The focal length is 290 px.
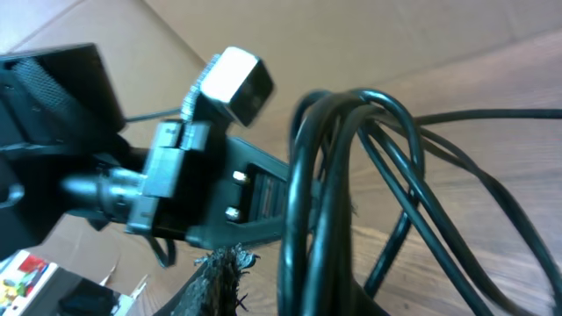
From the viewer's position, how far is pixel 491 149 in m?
0.394

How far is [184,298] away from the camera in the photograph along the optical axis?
0.061m

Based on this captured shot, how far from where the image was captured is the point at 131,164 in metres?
0.189

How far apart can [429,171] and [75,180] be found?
1.471ft

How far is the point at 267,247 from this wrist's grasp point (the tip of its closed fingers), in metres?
0.527

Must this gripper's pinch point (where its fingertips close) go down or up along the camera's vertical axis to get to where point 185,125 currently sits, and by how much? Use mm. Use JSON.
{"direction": "up", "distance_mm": 52}

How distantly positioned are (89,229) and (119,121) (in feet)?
2.649

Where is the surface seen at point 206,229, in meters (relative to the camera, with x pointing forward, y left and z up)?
(0.156, 0.039, -0.040)

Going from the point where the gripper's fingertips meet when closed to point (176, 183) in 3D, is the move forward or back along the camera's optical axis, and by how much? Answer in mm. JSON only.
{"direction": "forward", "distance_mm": 52}

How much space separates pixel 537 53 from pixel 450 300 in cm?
40.1

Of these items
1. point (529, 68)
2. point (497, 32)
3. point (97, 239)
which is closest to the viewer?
point (529, 68)

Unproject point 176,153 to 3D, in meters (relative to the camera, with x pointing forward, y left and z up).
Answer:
(0.151, 0.054, 0.002)

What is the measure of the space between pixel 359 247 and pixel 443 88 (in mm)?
338

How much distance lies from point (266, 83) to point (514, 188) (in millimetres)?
339

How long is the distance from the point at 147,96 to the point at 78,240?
1.576ft

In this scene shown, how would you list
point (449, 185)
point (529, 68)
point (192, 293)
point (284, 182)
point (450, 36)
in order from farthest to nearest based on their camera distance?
point (450, 36) → point (529, 68) → point (449, 185) → point (284, 182) → point (192, 293)

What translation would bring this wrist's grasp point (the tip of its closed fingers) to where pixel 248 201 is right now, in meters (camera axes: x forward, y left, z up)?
(0.071, 0.018, 0.009)

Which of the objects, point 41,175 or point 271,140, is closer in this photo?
point 41,175

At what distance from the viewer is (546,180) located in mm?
327

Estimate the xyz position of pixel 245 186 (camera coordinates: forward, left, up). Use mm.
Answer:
(165, 19, -17)

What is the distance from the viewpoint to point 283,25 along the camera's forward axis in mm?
701

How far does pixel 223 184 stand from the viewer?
0.538ft

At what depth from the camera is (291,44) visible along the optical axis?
0.736 metres

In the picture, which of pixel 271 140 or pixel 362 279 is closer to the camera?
pixel 362 279

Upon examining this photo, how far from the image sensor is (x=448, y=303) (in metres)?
0.319

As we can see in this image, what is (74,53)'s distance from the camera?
15.8 cm

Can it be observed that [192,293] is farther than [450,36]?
No
